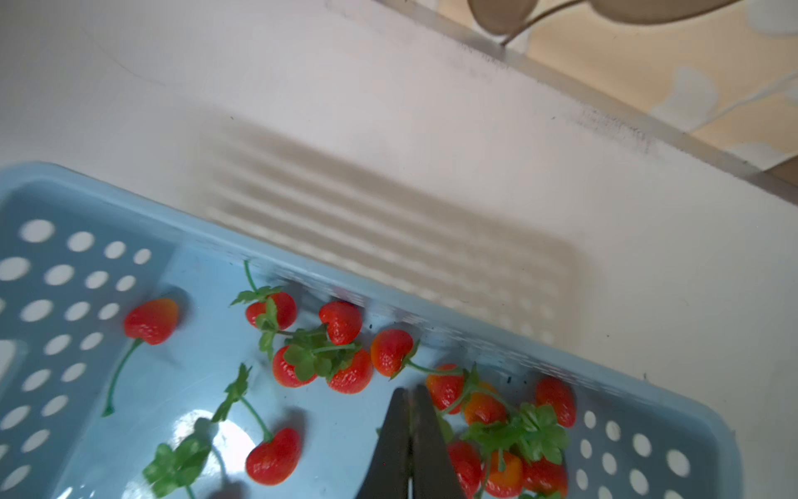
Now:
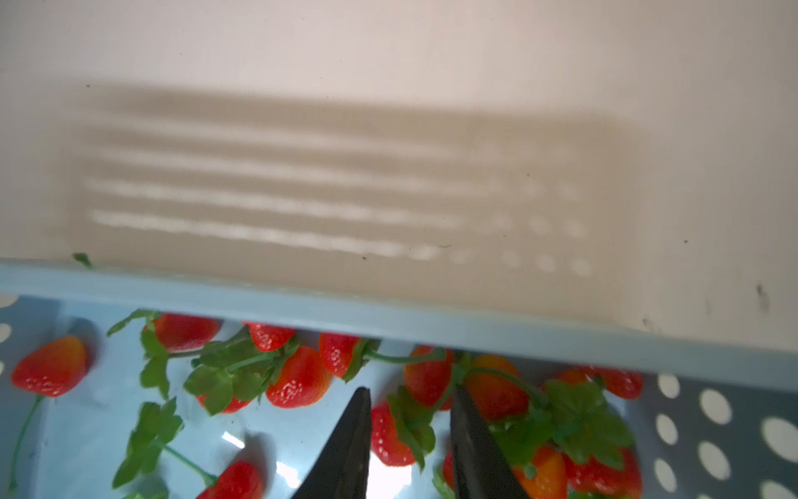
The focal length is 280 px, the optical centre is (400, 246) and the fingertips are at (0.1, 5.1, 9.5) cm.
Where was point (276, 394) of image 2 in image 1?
[339, 377]
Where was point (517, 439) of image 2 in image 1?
[495, 438]
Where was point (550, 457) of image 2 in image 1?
[514, 459]
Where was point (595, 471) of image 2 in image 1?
[541, 471]
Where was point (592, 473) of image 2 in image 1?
[538, 473]
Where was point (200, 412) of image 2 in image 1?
[262, 383]
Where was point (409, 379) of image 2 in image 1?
[431, 385]
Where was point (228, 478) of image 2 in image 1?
[282, 437]
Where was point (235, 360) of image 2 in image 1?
[317, 346]
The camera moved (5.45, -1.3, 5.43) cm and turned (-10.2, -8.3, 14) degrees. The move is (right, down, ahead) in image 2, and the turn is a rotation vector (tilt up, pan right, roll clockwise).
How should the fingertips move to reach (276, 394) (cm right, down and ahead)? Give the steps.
Same point in image 1: (339, 377)
Lens distortion: small
Without the rotation = (339, 377) rotated by (10.2, 8.3, -14) degrees = (408, 325)
Disparity in x = 408 - 276 = 132 px
Pixels from centre = 408 - 400 = 8 px
Depth = (focal length * move right - pixels from centre * move ahead) / disparity = (280 * 5.45 - 8 * 5.43) / 132 = (1526 - 43.44) / 132 = 1482.56 / 132 = 11.2 cm
Right of the camera ≈ -5.1 cm
Down from the camera ≈ 5.6 cm
Offset = (right, down, depth) - fingertips = (-5.1, 5.6, 11.2) - (0.1, 5.1, 9.5) = (-5.2, 0.5, 1.7) cm
Between the fingers? no
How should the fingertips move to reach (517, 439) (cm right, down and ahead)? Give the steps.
Same point in image 1: (495, 438)
Lens distortion: small
Without the rotation = (495, 438) rotated by (10.2, 8.3, -14) degrees = (569, 351)
Disparity in y = 351 - 439 = -88 px
Pixels from centre = 351 - 246 = 105 px
Depth = (focal length * move down - pixels from centre * move ahead) / disparity = (280 * (-1.3) - 105 * 5.43) / (-88) = (-364 - 570.15) / (-88) = -934.15 / (-88) = 10.6 cm
Right of the camera ≈ 4.4 cm
Down from the camera ≈ 6.8 cm
Offset = (right, down, depth) - fingertips = (4.4, 6.8, 10.6) - (0.1, 5.1, 9.5) = (4.3, 1.7, 1.1) cm
Between the fingers? no
